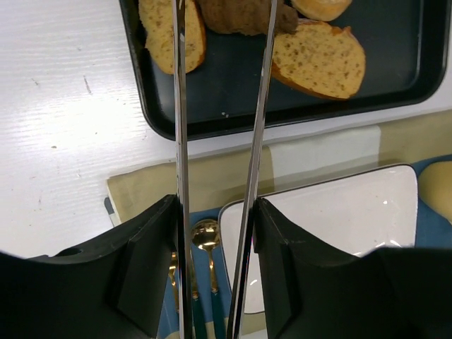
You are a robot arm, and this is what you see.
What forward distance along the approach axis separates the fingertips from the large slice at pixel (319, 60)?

19 centimeters forward.

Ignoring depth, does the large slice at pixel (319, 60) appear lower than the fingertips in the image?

No.

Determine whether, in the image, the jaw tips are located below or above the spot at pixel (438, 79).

The jaw tips appear below the spot at pixel (438, 79) in the image.

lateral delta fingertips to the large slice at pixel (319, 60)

It comes to 10 centimeters right.

